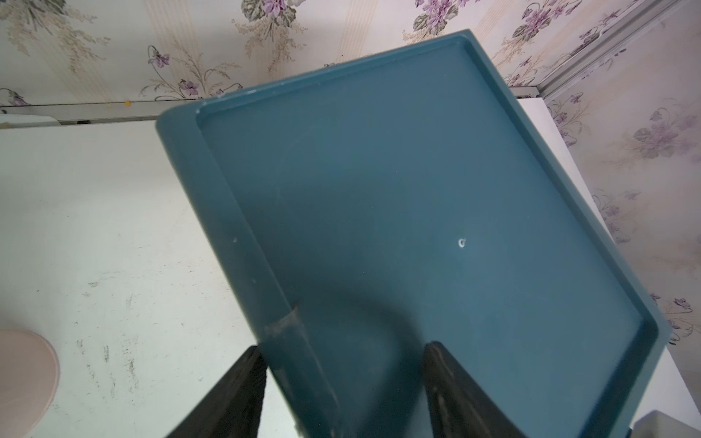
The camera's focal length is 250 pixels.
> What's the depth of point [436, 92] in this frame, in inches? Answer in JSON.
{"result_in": 5.7}
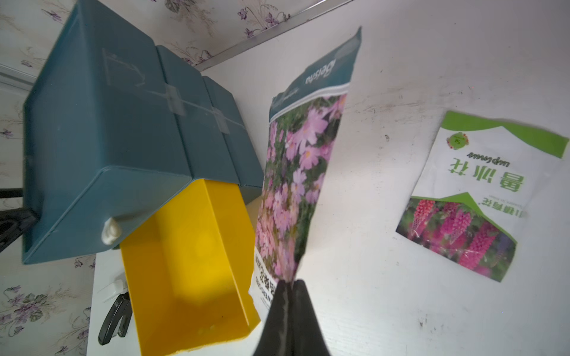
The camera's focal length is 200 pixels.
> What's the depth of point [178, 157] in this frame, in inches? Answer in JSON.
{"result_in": 7.9}
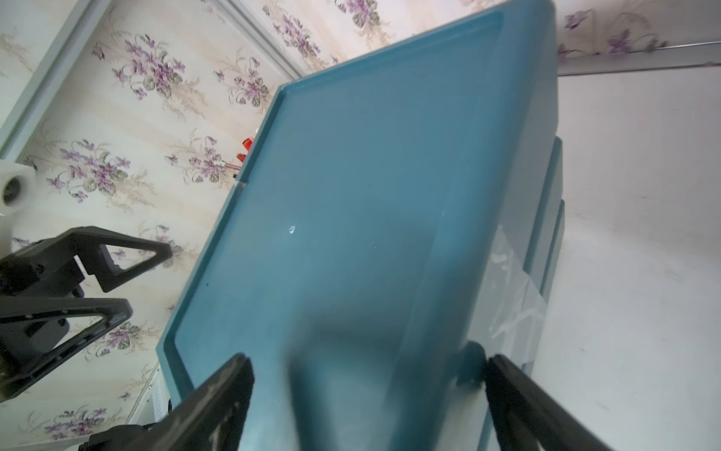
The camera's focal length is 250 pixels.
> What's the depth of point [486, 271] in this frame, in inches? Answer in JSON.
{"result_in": 3.0}
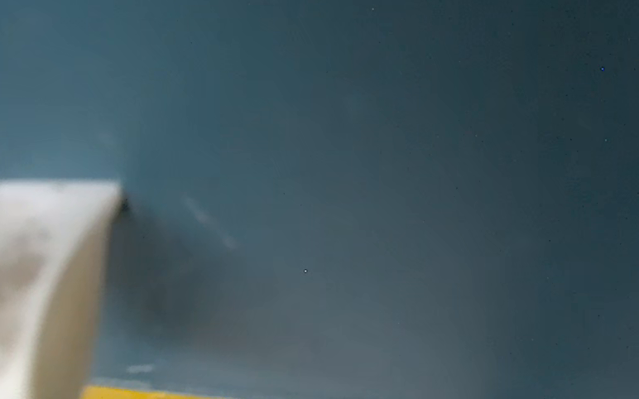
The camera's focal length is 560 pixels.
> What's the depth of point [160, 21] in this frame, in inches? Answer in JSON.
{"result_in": 1.6}
